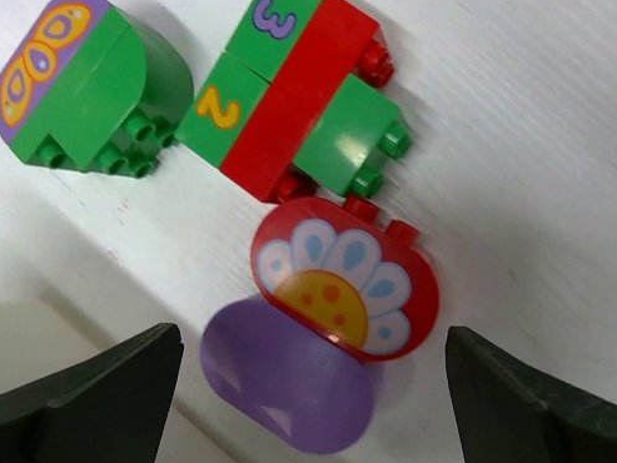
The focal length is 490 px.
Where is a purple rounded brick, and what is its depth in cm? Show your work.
Position in the image: (289, 373)
Opposite edges: (205, 330), (368, 425)
Span in pixels = √((368 - 205)² + (425 - 330)²) = 189 px
True span ≈ 6.3 cm
Distance = focal length × true span / span in pixels = 490 × 6.3 / 189 = 16.3 cm
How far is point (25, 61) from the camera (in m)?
0.171
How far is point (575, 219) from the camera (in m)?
0.166
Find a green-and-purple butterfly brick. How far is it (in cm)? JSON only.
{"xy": [73, 80], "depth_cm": 16.7}
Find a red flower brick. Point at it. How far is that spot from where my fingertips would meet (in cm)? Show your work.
Where the fingertips would meet: pixel (310, 337), depth ≈ 14.9 cm
Red flower brick: pixel (344, 280), depth ≈ 15.4 cm
Ahead = object depth - fingertip depth = 15.4 - 14.9 = 0.5 cm
Right of the fingertips ≈ 1.0 cm
Down from the fingertips ≈ -1.7 cm
Distance = √(ahead² + right² + down²) = √(0.5² + 1.0² + (-1.7)²) = 2.0 cm
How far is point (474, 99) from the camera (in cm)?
16.8
